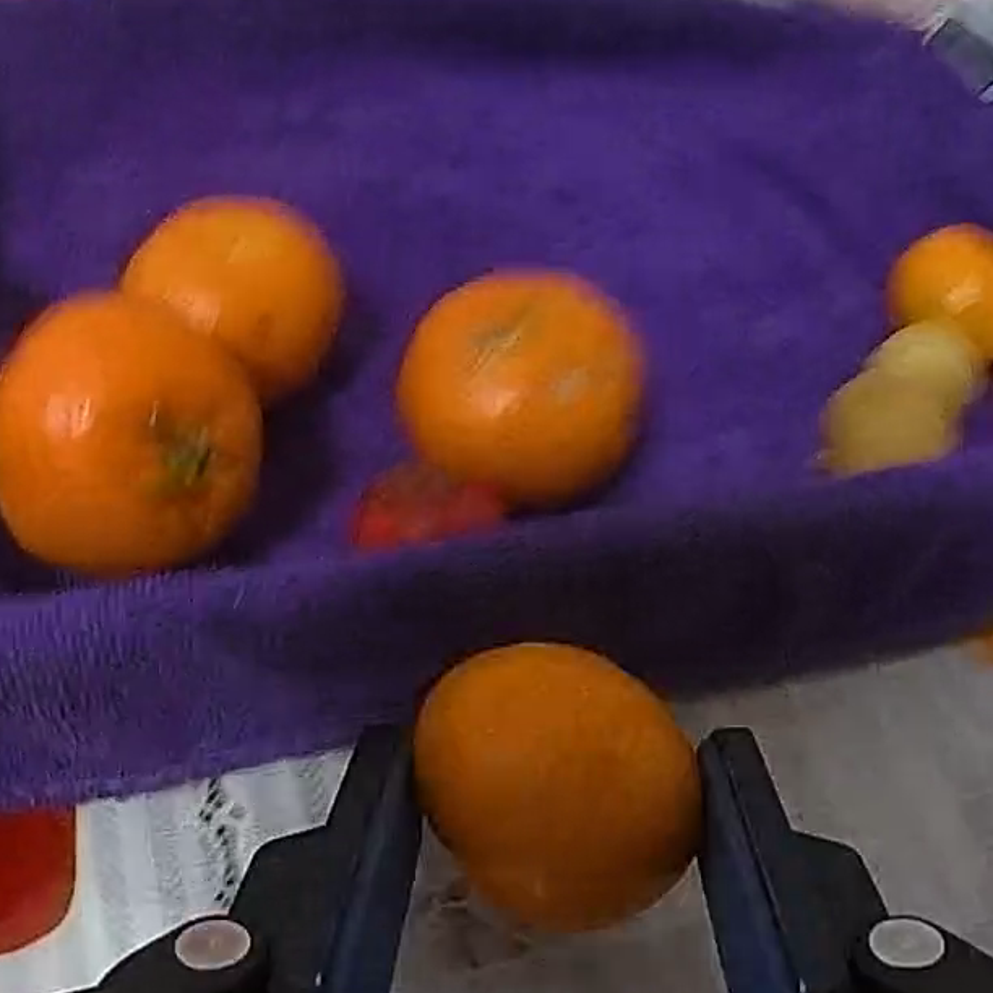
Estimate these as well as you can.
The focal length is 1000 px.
Query: How far into the scene is the large orange at <521, 375>, counting from the camera in inches? Return JSON.
Result: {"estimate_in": 6.2}
Query: How wide must the gripper open to fit around the large orange at <521, 375> in inches? Return JSON.
Result: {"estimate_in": 1.6}
